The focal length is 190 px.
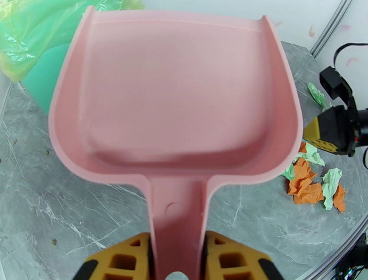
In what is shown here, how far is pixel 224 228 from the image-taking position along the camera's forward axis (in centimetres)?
29.5

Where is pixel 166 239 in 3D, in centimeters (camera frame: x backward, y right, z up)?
(-7.2, -0.5, -3.8)

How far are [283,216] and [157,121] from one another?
33.5cm

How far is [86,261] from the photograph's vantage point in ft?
0.202

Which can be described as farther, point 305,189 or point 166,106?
point 305,189

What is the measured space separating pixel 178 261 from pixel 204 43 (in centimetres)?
12.8

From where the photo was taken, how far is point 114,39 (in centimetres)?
11.3

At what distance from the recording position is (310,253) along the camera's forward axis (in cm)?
28.5

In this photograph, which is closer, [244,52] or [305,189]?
[244,52]

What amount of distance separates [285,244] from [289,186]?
116 mm

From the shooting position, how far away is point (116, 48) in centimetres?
11.3

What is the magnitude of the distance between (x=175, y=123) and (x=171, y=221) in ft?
0.190

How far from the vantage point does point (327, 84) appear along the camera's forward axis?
0.779 ft

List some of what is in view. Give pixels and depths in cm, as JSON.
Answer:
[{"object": "empty dustpan", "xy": [180, 101], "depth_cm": 11.3}]

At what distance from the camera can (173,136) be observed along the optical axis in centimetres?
11.1

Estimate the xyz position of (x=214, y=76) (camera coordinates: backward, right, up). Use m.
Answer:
(-0.116, 0.022, 0.043)

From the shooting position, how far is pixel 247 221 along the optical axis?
0.305 m
